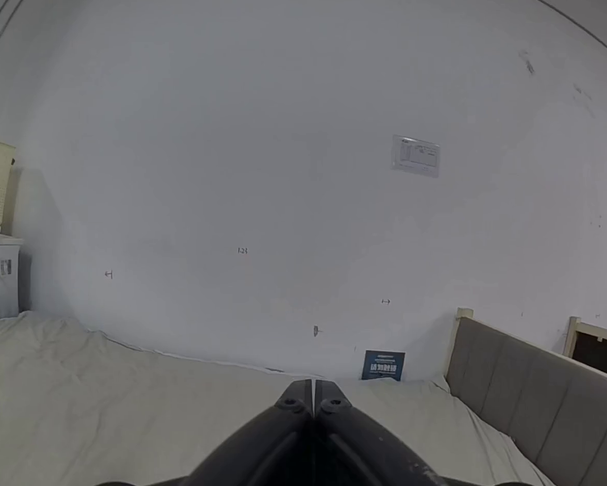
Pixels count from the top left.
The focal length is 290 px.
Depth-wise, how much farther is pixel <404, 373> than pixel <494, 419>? Something like 20.0 inches.
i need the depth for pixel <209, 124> It's about 47.3 inches away.
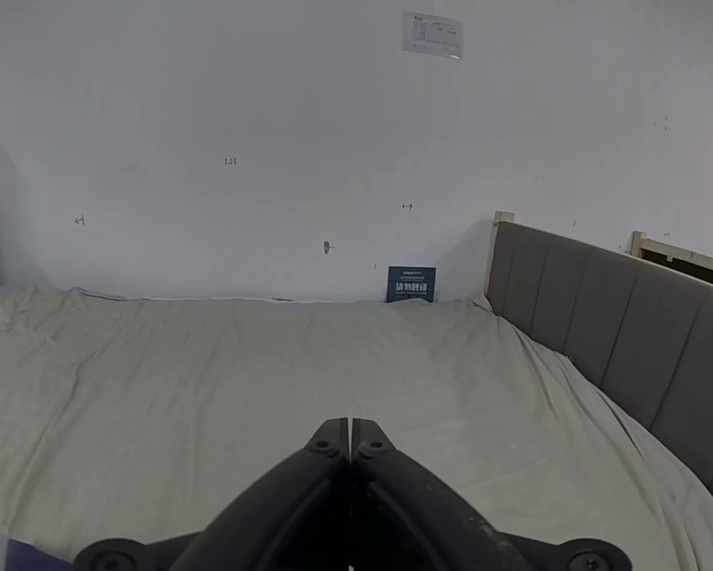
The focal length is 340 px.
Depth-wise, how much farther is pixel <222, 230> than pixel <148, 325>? Something like 10.8 inches.
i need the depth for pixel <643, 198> It's about 49.3 inches away.
